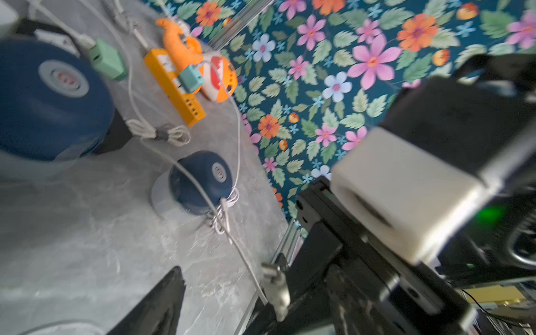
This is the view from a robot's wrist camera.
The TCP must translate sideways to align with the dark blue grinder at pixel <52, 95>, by 15.9 cm to the left.
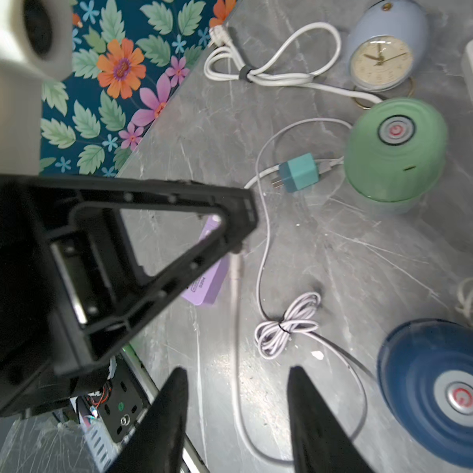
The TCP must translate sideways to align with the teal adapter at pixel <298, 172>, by 8.6 cm to the right.
